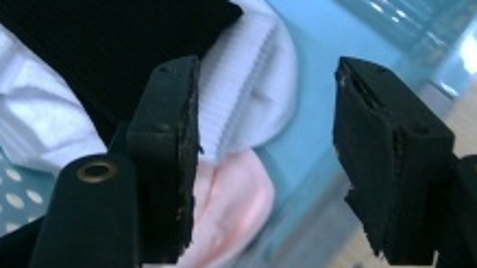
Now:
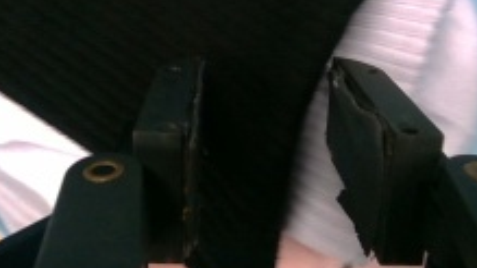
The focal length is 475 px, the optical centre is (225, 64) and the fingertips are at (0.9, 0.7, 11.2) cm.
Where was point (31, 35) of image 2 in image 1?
[55, 26]
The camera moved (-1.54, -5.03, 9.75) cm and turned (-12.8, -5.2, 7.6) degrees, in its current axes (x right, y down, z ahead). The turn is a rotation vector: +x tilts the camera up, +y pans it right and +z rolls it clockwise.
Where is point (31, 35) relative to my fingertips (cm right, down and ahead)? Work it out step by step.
Match in image 1: (55, 26)
Lens distortion: small
With the camera's turn undone = (55, 26) rotated by (12.8, 5.2, -7.6) degrees = (86, -61)
Disparity in y = -61 − 35 = -96 px
Pixels from centre = -61 − 64 = -125 px
Depth = (focal length × move down − pixels from centre × move ahead) ÷ disparity = (475 × (-5.03) − (-125) × 9.75) ÷ (-96) = (-2389.25 − (-1218.75)) ÷ (-96) = -1170.5 ÷ (-96) = 12.2 cm
Right of the camera = (x − centre x) × depth ÷ focal length = (31 − 225) × 12.2 ÷ 475 = -5.0 cm
Down from the camera = (y − centre y) × depth ÷ focal length = (35 − 64) × 12.2 ÷ 475 = -0.7 cm
From the fingertips = (right, down, depth) − fingertips = (-5.0, -0.7, 12.2) − (0.9, 0.7, 11.2) = (-5.9, -1.4, 1.0) cm
Is that point where the fingertips would close? no
